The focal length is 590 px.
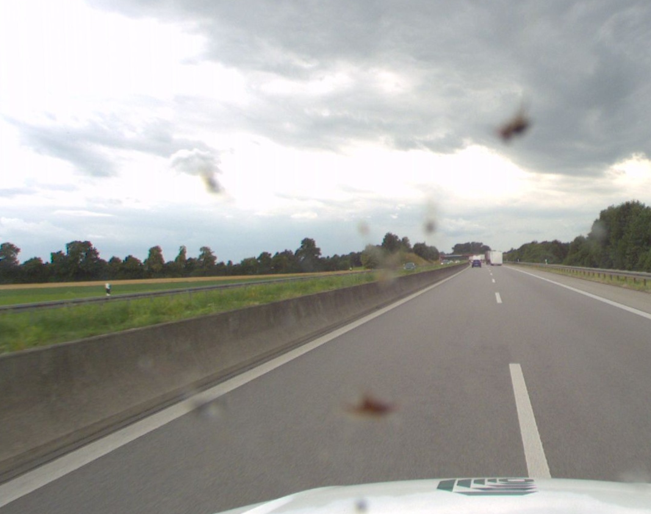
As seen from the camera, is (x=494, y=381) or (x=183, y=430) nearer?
(x=183, y=430)

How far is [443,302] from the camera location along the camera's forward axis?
20.4 metres

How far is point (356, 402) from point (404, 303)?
14.2 meters

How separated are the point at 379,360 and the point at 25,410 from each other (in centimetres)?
475

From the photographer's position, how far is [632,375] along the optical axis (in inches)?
265

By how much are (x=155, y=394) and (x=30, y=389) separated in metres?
1.57

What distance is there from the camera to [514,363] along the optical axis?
26.7ft

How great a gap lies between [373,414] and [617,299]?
53.0 feet

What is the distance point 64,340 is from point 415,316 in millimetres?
10556

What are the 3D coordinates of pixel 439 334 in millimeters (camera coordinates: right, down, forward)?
(2369, 1559, 11856)

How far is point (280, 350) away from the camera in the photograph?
1065cm

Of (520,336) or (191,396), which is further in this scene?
(520,336)

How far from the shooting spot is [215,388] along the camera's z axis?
7.82 meters

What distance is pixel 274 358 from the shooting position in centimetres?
989

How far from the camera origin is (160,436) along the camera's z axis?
583 centimetres

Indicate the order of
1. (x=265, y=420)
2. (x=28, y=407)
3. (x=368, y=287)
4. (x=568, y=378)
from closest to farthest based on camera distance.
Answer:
(x=28, y=407)
(x=265, y=420)
(x=568, y=378)
(x=368, y=287)

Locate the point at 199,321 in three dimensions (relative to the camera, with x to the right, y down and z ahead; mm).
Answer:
(-1541, 846, 8585)

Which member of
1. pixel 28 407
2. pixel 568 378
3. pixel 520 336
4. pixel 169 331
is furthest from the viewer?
pixel 520 336

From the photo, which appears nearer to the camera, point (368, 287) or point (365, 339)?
point (365, 339)

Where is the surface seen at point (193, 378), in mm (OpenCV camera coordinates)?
(-1490, 1462, 7873)

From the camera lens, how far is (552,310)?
52.4ft

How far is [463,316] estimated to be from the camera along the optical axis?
15.1 meters

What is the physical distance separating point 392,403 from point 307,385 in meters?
1.53
